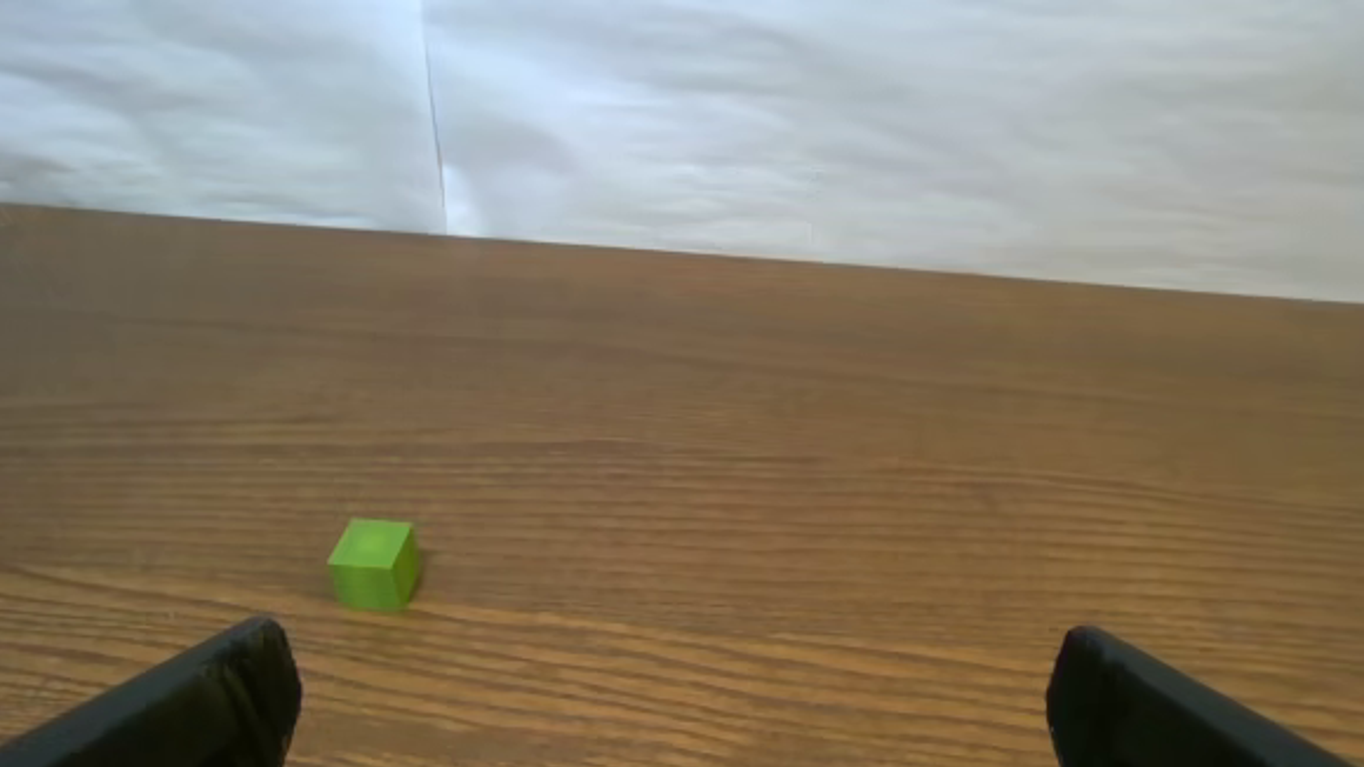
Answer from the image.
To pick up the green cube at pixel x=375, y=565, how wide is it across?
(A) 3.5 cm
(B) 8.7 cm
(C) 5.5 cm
(A)
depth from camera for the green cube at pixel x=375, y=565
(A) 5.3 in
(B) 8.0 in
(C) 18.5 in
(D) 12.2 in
(D)
